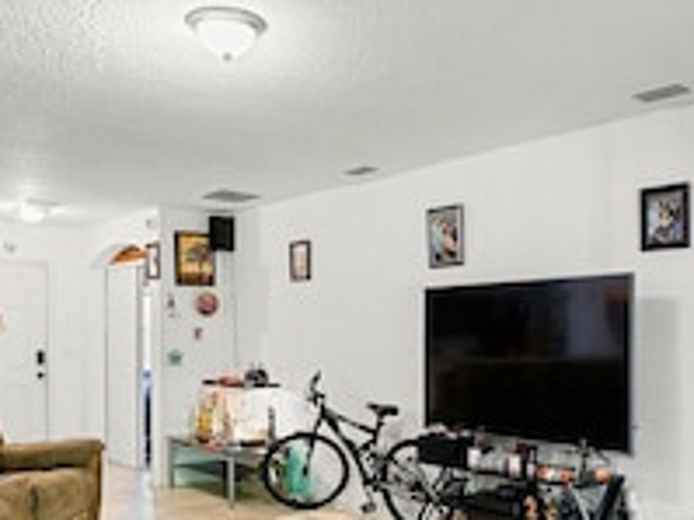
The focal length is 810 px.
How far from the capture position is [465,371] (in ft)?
14.7

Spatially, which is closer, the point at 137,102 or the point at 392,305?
the point at 137,102

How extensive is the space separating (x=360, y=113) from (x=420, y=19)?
3.97 ft

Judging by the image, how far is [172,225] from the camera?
682 cm

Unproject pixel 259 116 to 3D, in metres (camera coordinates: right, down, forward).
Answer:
(-0.40, -0.68, 4.21)

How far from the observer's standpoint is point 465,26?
297 centimetres

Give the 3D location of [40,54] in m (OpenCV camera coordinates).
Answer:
(-1.14, -0.76, 3.37)

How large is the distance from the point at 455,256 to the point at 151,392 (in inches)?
145

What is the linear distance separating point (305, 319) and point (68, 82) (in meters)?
2.92

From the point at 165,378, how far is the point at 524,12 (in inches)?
189

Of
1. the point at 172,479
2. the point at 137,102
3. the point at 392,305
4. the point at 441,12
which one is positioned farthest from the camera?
the point at 172,479

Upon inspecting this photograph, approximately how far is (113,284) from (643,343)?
18.6 feet

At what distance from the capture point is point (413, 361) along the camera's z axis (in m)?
5.24

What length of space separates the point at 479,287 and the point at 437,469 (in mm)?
1159

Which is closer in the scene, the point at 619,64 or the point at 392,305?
the point at 619,64

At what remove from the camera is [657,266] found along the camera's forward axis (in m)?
3.86

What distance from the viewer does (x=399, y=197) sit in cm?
546

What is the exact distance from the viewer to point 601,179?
418 centimetres

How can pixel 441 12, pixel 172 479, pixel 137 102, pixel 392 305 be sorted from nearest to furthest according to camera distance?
1. pixel 441 12
2. pixel 137 102
3. pixel 392 305
4. pixel 172 479

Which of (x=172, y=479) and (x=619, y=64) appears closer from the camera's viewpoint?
(x=619, y=64)

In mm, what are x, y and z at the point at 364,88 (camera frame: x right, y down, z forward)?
(106, -734, 3718)

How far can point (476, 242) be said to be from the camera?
4853mm

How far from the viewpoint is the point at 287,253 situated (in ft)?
21.2
